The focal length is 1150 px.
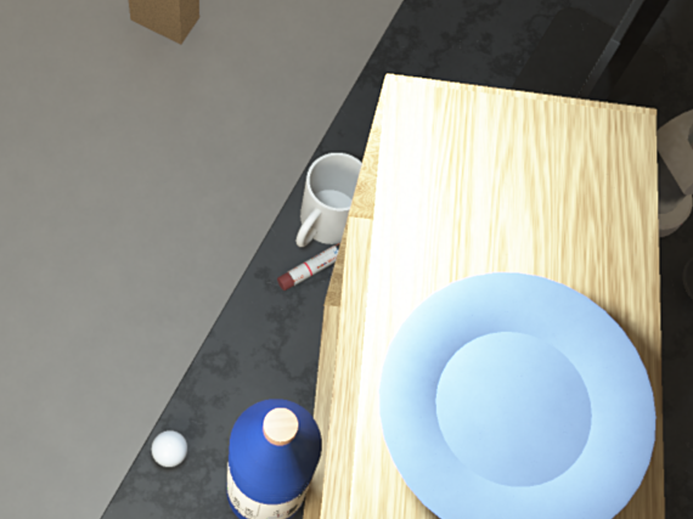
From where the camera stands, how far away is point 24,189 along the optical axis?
7.525ft

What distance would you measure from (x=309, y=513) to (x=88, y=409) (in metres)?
0.95

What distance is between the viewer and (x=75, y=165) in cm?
232.4

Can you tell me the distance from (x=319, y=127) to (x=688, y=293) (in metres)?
1.14

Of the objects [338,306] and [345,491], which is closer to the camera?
[345,491]

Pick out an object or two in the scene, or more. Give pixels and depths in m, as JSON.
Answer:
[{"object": "mug", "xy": [332, 191], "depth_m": 1.449}, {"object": "marker", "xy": [309, 268], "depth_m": 1.393}, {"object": "plate", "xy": [517, 410], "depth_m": 0.807}, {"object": "ball", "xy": [169, 449], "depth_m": 1.273}]

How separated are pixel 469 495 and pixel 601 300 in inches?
7.12

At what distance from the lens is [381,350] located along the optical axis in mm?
817

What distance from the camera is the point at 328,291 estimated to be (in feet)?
4.41

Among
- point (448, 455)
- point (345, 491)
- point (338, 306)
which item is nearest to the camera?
point (448, 455)

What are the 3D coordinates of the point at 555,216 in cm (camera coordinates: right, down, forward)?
(15.7, -3.2, 87.1)

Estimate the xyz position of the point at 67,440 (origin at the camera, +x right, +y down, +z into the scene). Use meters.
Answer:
(-0.514, 0.333, 2.120)

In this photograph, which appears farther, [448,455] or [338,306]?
[338,306]

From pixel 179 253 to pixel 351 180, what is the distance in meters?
0.94

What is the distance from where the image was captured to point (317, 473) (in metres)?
1.31

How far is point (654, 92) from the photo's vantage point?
60.97 inches

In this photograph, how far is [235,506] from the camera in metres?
1.25

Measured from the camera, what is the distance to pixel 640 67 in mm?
1561
